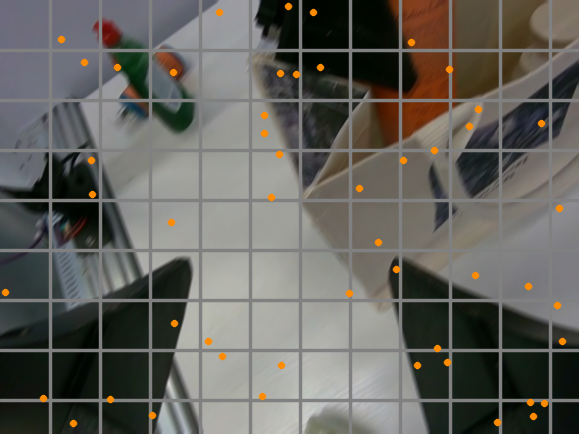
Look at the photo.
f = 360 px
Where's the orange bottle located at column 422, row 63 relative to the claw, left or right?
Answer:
right
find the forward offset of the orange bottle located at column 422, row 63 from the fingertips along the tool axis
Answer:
13.1 centimeters
